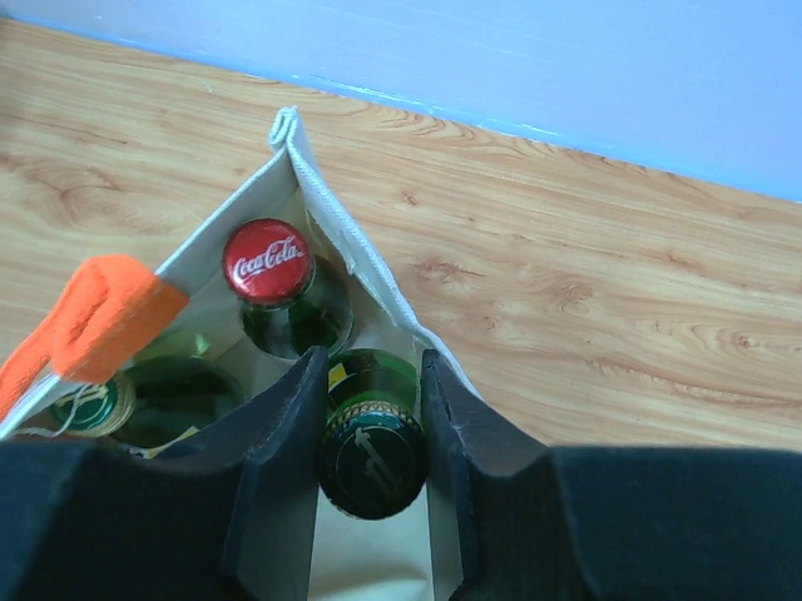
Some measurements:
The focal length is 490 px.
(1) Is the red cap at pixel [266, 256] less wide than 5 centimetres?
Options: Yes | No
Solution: Yes
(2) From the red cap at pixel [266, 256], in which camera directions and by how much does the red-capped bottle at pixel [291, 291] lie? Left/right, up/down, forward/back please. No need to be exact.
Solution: right 1 centimetre, down 1 centimetre, forward 0 centimetres
